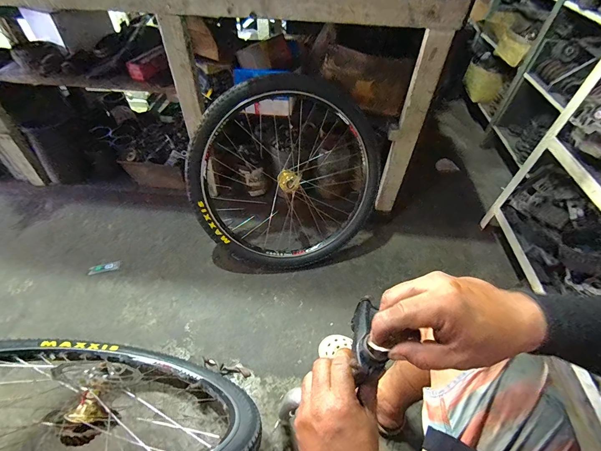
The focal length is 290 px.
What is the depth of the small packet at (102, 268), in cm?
111.0
